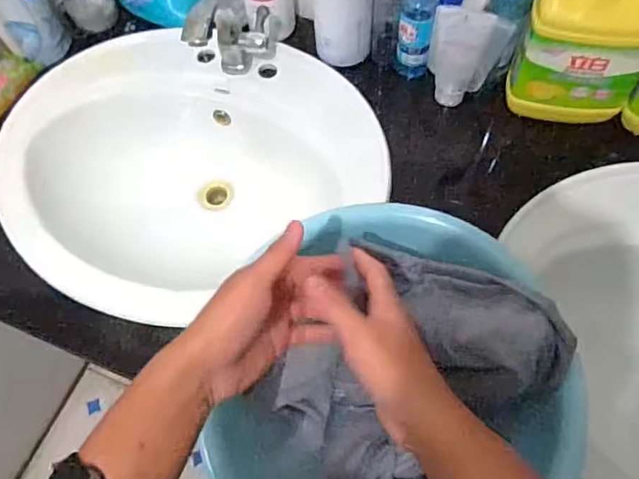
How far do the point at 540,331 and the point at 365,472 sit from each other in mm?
209

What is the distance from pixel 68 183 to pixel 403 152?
19.45 inches

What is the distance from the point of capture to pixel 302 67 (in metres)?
0.782

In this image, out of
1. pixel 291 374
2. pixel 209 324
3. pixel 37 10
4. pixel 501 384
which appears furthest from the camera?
pixel 37 10

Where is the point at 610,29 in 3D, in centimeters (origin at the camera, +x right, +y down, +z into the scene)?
(32.1, -23.4, 59.6)

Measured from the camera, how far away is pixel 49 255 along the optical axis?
705 millimetres

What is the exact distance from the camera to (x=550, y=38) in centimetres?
61.9

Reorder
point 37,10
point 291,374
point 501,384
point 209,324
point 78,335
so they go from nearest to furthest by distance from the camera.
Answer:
point 209,324 < point 501,384 < point 291,374 < point 78,335 < point 37,10

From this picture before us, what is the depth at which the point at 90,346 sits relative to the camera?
2.297 ft

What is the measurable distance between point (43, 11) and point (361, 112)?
0.485 m

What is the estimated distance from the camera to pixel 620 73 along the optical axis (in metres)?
0.644

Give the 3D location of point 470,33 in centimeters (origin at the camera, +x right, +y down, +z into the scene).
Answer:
(18.4, -25.3, 65.8)

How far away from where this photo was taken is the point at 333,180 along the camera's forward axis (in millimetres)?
750

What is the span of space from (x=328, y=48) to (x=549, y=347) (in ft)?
1.684

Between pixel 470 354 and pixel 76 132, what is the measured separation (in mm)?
605

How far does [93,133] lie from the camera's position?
77.1 centimetres

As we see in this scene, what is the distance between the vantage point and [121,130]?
0.796 m

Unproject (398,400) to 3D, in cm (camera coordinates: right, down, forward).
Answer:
(5.1, 10.3, 35.7)

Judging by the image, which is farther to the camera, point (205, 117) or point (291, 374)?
point (205, 117)

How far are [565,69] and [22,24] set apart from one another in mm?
734

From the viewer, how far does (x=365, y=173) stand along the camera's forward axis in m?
0.716

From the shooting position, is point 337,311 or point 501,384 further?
point 501,384

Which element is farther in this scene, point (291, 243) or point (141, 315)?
point (141, 315)
